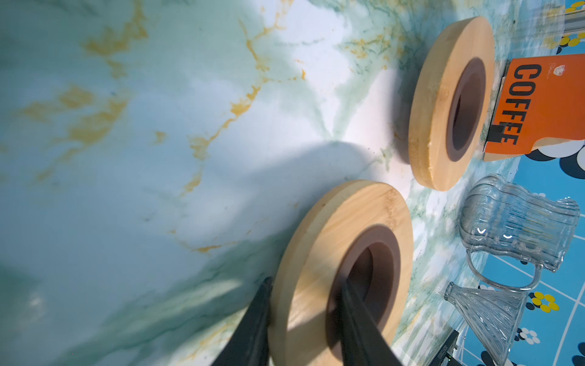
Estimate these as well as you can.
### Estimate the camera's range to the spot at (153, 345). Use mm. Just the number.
72

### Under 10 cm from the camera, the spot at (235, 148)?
yes

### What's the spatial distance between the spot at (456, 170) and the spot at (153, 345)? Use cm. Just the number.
18.7

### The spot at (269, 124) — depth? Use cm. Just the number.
8.0

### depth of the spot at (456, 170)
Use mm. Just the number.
147

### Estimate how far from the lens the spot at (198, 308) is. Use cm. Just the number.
8.0

